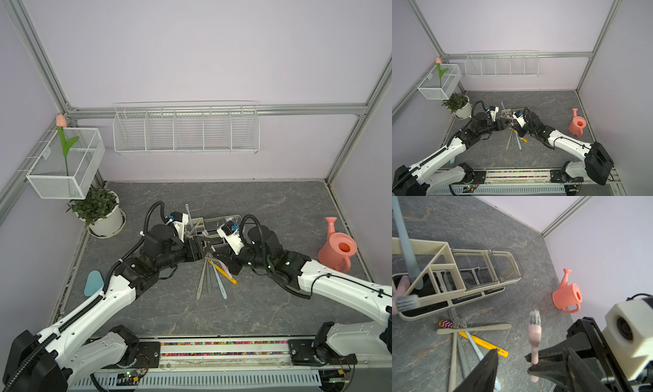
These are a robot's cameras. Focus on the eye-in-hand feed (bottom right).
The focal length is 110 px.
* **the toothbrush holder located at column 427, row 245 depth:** 162 millimetres
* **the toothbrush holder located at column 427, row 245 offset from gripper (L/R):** Left: 150 millimetres
